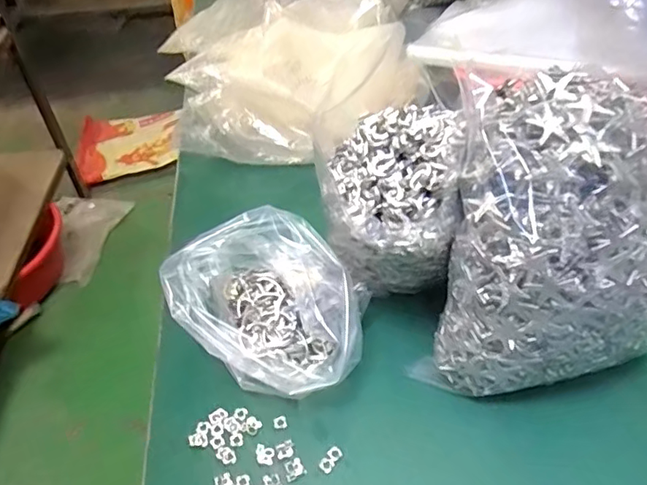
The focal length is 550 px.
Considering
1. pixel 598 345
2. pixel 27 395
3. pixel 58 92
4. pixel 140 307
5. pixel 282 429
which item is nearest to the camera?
pixel 598 345

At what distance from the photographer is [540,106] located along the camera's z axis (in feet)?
1.145

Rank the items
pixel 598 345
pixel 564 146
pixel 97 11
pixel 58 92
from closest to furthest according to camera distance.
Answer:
pixel 564 146 < pixel 598 345 < pixel 58 92 < pixel 97 11

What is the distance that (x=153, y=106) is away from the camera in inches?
83.16

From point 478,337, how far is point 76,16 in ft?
8.644

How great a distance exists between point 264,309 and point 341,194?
118mm

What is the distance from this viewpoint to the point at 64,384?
1282 mm

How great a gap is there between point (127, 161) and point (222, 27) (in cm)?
108.7

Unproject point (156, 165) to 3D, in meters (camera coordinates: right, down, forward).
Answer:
(-0.577, -0.266, 1.886)

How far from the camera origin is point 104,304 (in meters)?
1.461

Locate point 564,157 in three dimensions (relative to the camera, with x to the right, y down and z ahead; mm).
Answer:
(147, -52, 334)

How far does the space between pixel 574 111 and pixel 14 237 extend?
1.464 metres

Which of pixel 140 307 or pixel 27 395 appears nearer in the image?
pixel 27 395

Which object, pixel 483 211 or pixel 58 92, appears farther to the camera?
pixel 58 92

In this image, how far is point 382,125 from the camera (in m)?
0.418

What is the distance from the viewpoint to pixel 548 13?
0.744 meters

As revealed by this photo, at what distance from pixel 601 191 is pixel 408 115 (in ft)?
0.487

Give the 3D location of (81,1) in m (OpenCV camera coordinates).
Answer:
(-1.058, -1.055, 2.385)

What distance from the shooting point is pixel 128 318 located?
1.436m

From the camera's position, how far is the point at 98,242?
1660 mm

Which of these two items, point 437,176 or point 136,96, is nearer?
point 437,176

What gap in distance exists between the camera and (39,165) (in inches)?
61.22

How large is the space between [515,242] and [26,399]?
4.086ft
